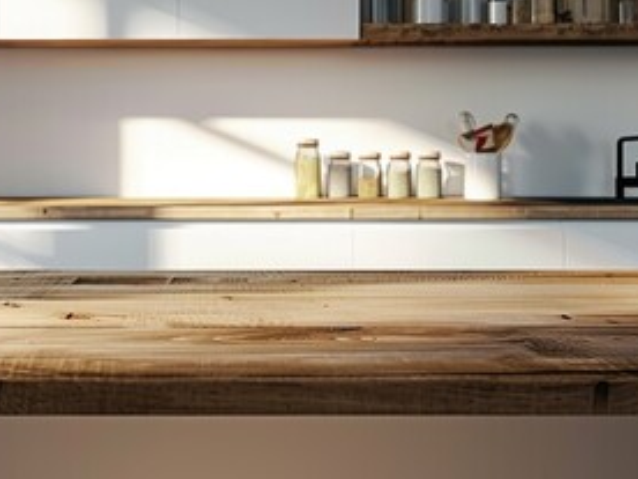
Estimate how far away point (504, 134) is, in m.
4.055
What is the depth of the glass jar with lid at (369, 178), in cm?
418.0
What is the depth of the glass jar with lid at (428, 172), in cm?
413.3
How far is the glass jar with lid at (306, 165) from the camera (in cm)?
414.1
